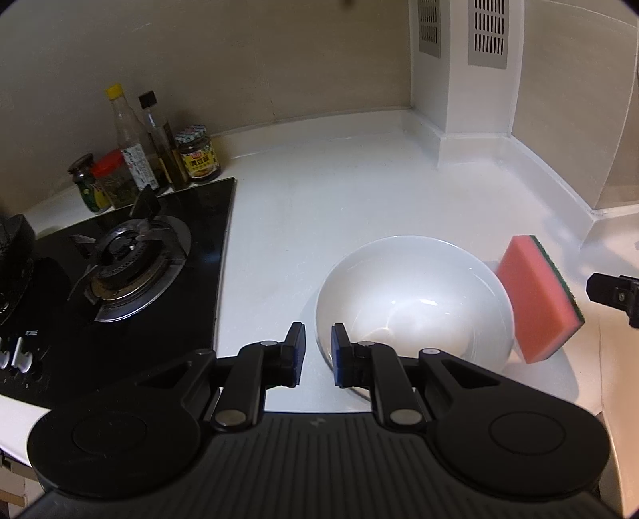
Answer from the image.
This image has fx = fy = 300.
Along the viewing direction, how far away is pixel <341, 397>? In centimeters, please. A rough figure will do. 24 cm
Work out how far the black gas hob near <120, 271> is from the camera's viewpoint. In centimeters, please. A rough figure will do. 32 cm
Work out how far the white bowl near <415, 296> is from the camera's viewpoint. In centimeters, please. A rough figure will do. 28 cm
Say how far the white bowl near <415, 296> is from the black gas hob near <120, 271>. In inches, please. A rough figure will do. 14 in
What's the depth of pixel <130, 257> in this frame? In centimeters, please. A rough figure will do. 33 cm
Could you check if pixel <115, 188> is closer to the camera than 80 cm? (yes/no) Yes
